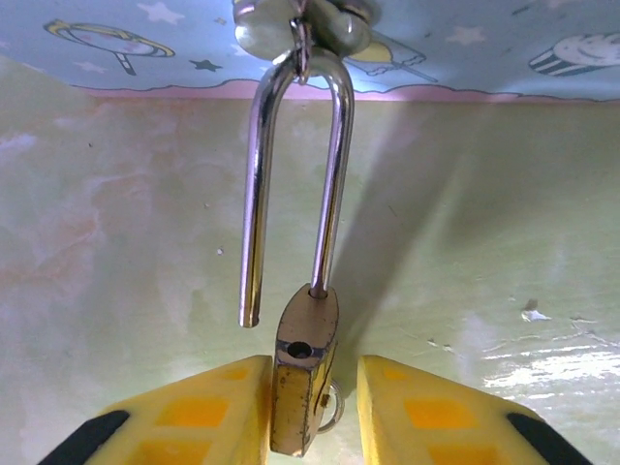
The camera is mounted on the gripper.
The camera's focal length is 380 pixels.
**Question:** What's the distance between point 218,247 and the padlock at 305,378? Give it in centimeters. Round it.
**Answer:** 5 centimeters

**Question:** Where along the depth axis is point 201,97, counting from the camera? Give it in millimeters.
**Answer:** 112 millimeters

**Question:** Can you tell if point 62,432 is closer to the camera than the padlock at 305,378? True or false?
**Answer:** false

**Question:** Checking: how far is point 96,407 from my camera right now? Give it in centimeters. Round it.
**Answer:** 12 centimeters

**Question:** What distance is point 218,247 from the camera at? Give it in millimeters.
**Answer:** 113 millimeters

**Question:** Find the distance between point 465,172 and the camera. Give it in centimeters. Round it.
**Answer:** 10 centimeters

